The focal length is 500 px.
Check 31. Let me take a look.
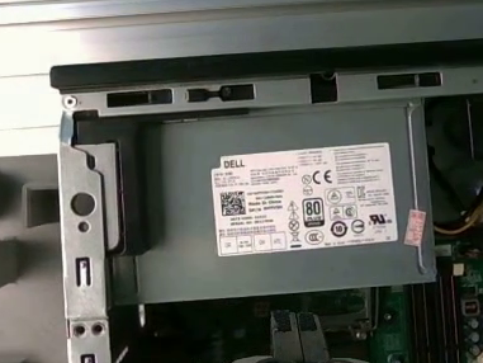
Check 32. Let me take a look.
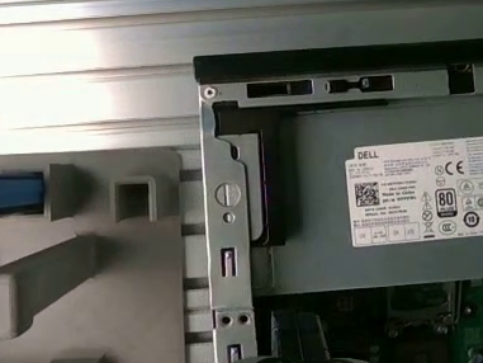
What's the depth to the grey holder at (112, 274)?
I'd say 37.4 centimeters.

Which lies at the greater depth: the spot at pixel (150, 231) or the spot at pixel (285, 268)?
That would be the spot at pixel (150, 231).

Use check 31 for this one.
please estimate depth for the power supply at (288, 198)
21.6 centimeters.

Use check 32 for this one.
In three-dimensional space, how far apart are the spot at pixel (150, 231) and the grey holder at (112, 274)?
I get 4.1 centimeters.

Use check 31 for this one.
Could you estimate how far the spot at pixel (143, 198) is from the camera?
Its depth is about 21.5 centimeters.

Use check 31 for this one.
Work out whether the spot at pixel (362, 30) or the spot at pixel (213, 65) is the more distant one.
The spot at pixel (362, 30) is farther.

